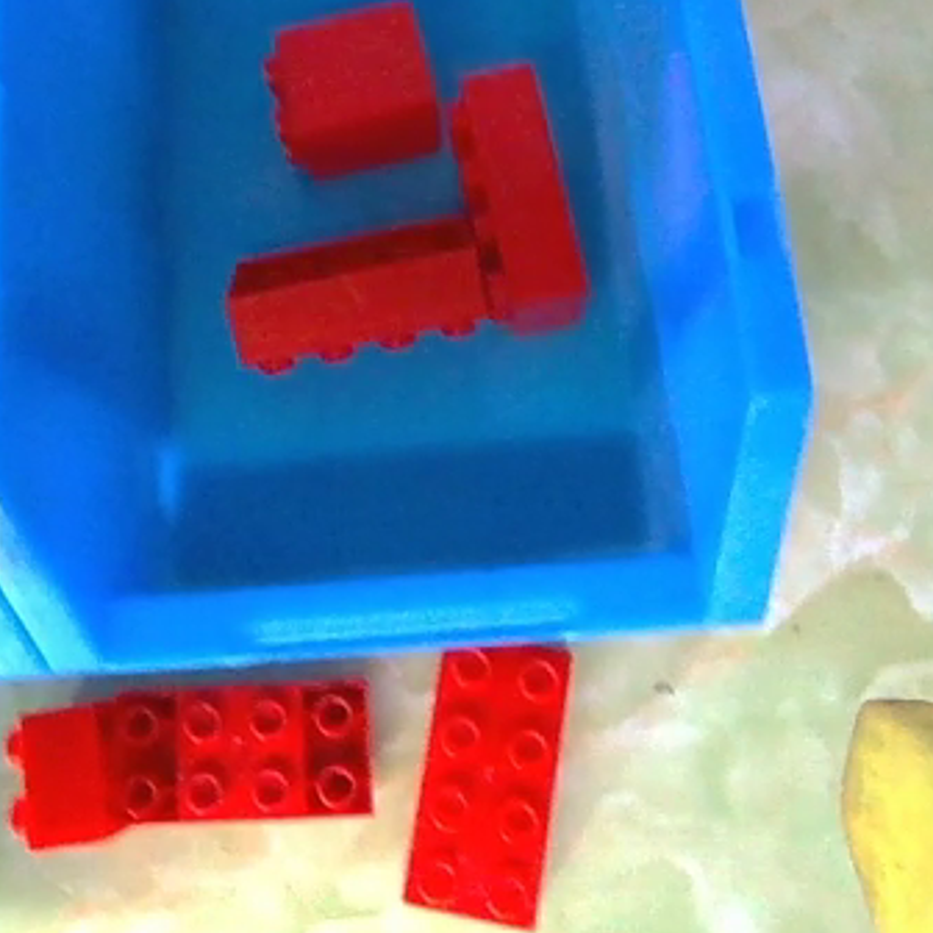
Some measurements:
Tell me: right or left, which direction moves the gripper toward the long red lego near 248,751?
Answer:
Left.
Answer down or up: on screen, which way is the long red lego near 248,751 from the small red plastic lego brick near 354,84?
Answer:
Down.
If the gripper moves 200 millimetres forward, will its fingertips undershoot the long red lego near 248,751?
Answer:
Nope.
